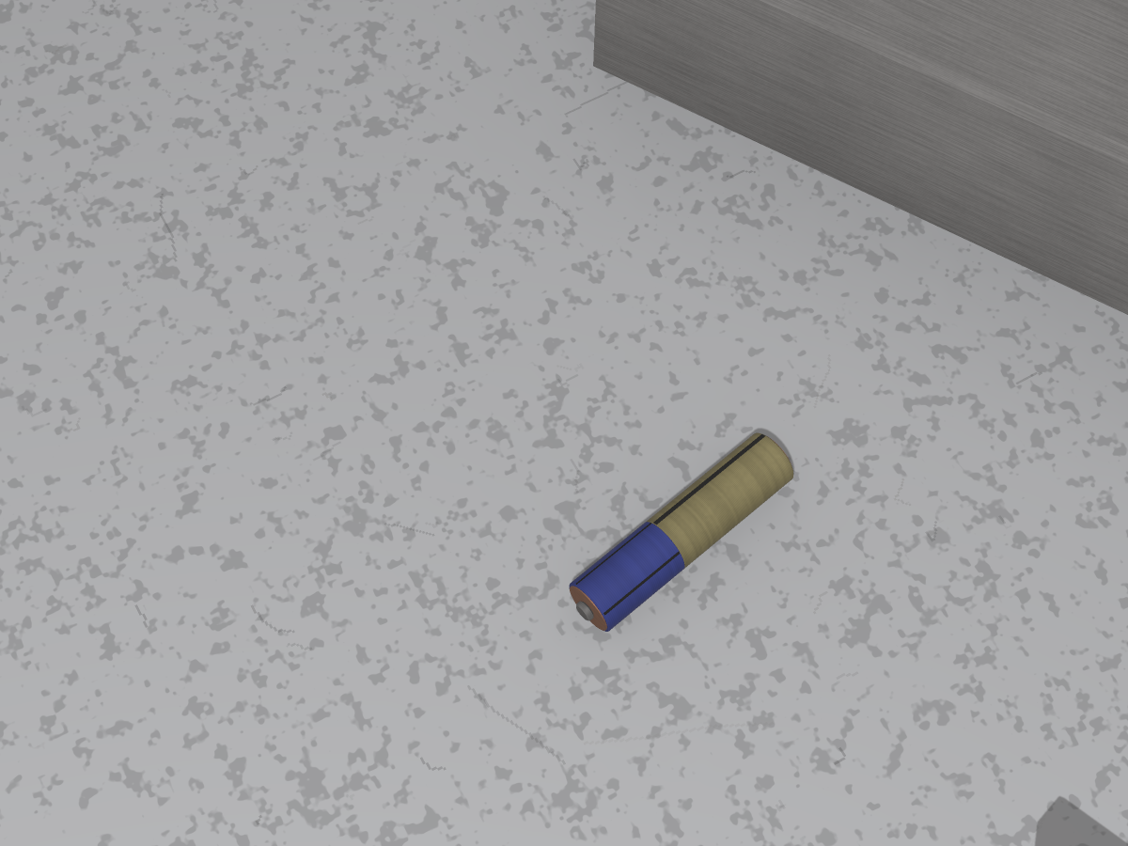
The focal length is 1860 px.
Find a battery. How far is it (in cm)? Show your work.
Pixel: (681, 532)
Endpoints: (580, 614), (781, 449)
Apparent span = √((781 − 580)² + (614 − 449)²) = 260 px
Actual span ≈ 4.6 cm
Depth = focal length × actual span / apparent span = 1860 × 4.6 / 260 = 32.9 cm
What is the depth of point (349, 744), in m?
0.310
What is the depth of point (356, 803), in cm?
30.6
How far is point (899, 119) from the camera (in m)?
0.336
